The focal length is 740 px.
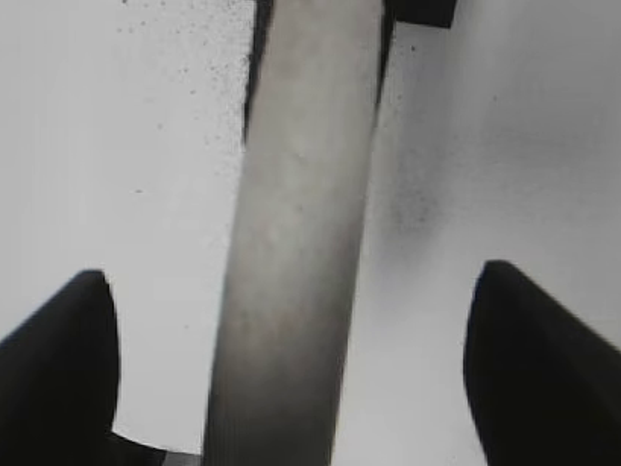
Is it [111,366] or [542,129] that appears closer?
[111,366]

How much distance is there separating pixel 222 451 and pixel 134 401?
19.9 centimetres

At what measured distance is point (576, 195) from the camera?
243 millimetres

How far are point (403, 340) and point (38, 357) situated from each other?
7.78 inches

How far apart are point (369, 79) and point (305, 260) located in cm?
2.4

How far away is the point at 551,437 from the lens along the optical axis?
0.298 ft

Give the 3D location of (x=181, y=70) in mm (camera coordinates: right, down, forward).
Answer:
(-40, -50, 228)

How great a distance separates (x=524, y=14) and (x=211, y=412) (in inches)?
6.30

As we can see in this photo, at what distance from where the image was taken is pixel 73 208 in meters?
0.253

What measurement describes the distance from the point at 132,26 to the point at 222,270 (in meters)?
0.089

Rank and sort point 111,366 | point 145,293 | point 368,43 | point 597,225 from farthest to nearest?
point 145,293
point 597,225
point 111,366
point 368,43

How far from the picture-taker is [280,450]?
0.336ft

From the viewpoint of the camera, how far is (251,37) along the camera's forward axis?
22.1 centimetres

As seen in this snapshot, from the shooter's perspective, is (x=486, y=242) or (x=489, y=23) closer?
(x=489, y=23)

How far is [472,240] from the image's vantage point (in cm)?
25.3

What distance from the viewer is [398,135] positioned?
0.236m

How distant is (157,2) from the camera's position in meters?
0.218

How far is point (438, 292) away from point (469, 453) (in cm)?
7.6

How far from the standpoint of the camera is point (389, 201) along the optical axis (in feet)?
0.811

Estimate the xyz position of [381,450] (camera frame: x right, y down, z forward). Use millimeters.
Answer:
(28, 85, 302)

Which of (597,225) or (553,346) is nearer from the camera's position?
(553,346)

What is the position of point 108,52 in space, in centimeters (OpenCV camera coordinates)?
(-6.2, -5.6, 22.6)

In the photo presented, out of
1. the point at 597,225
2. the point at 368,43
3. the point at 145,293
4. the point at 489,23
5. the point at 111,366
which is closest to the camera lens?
the point at 368,43
